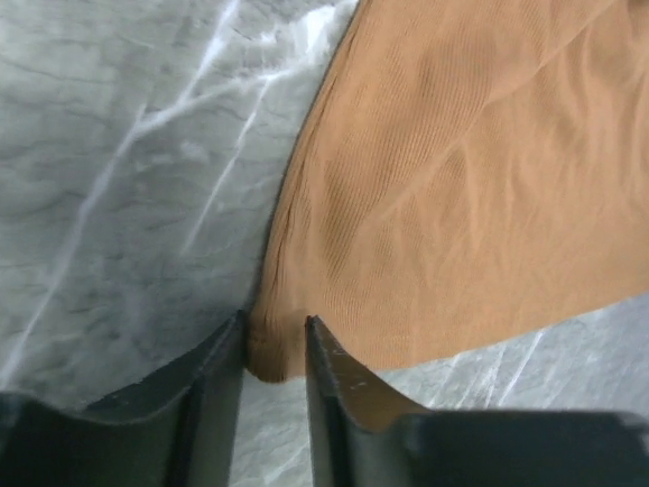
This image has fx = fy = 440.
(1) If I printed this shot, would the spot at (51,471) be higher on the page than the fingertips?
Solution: No.
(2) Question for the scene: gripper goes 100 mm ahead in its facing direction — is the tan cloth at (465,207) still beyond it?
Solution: No
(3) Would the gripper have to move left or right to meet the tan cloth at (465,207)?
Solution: That's right.
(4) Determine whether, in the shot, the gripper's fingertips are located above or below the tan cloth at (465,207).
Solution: The gripper's fingertips appear below the tan cloth at (465,207) in the shot.
